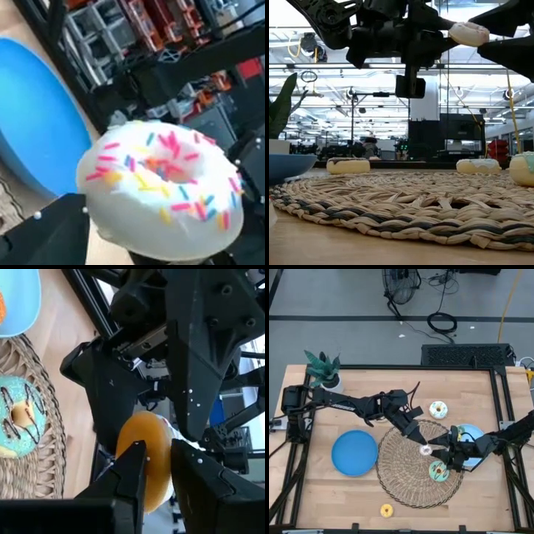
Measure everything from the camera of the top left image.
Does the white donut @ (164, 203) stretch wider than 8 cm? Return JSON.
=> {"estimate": false}
